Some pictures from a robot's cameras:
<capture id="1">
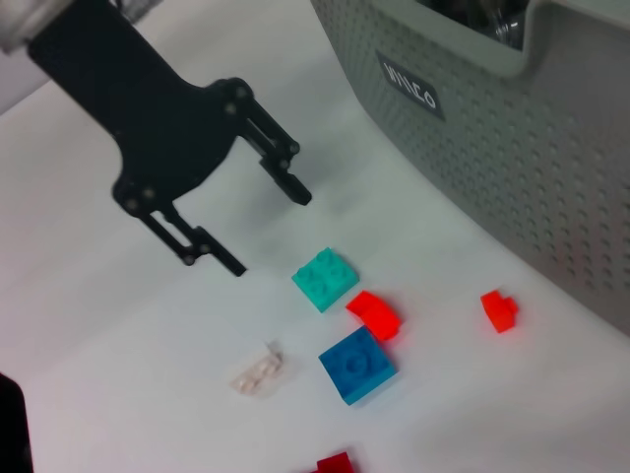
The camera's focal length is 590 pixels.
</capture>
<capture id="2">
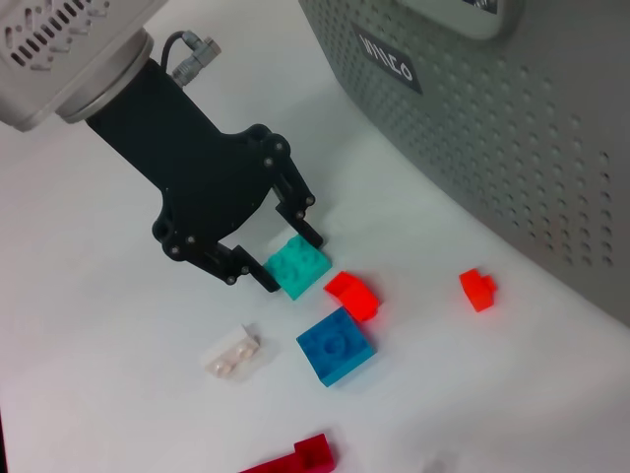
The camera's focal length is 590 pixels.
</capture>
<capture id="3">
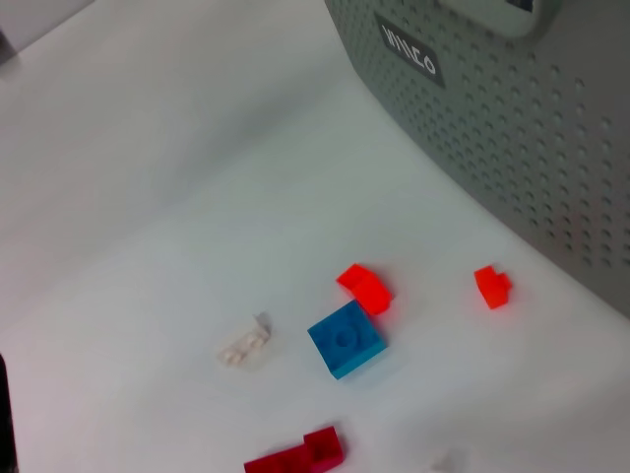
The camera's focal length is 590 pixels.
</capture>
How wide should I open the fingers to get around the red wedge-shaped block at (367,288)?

1.8 cm.

